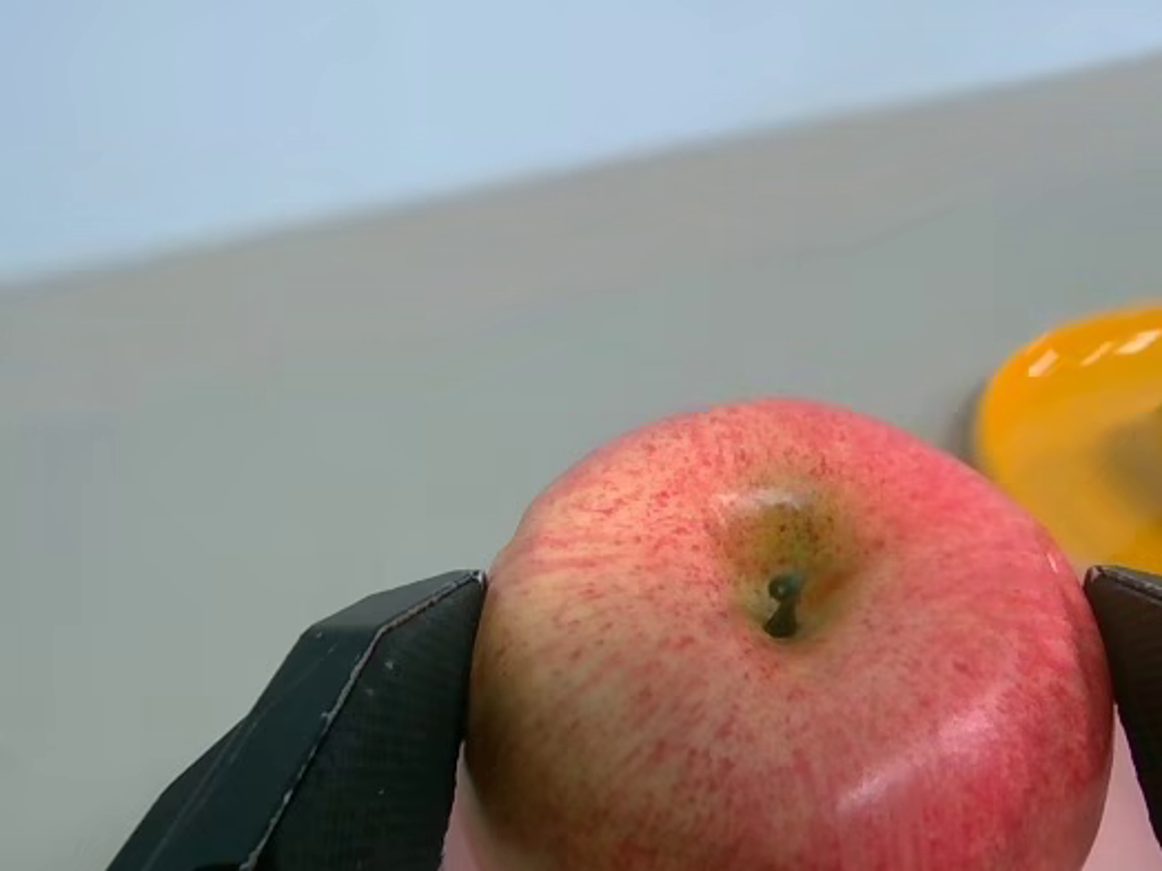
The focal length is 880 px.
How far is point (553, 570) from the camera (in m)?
0.091
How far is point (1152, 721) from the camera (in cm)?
8.5
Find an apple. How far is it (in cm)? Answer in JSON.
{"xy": [790, 750], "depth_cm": 7.5}
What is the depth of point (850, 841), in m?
0.072
